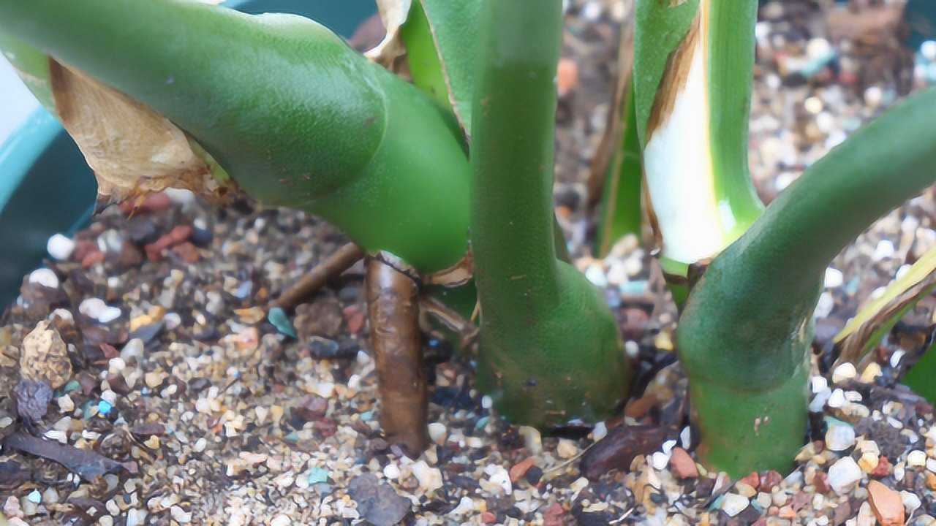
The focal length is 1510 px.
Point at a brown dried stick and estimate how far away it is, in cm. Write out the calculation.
Position in the image: (397, 356)
Endpoints: (386, 264), (414, 456)
Size in the image = sqrt((414 - 386)^2 + (456 - 264)^2) = 194 px
True size ≈ 4.2 cm
Depth = focal length * true size / size in the image = 1510 * 4.2 / 194 = 32.7 cm
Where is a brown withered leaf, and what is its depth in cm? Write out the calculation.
Position in the image: (126, 139)
Endpoints: (50, 80), (219, 195)
Size in the image = sqrt((219 - 50)^2 + (195 - 80)^2) = 204 px
True size ≈ 4.0 cm
Depth = focal length * true size / size in the image = 1510 * 4.0 / 204 = 29.6 cm
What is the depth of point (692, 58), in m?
0.308
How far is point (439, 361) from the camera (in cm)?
35.4
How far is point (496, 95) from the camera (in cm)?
26.0
